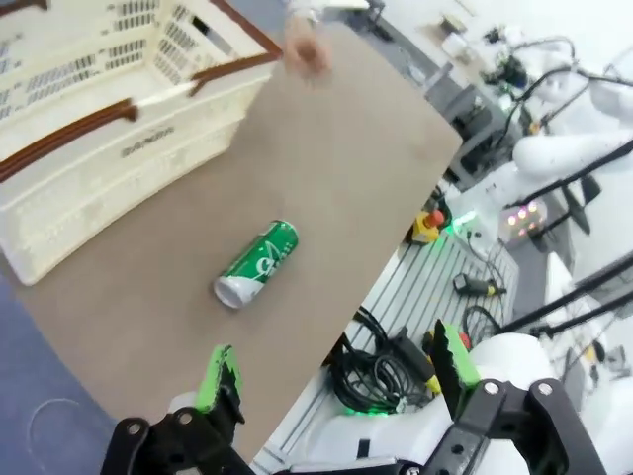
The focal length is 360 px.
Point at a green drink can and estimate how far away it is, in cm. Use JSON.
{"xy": [240, 282], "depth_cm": 41.9}
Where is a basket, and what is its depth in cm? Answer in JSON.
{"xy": [122, 81], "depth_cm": 50.9}
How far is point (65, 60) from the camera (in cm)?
38.0
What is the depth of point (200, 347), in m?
0.408
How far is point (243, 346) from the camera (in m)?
0.437
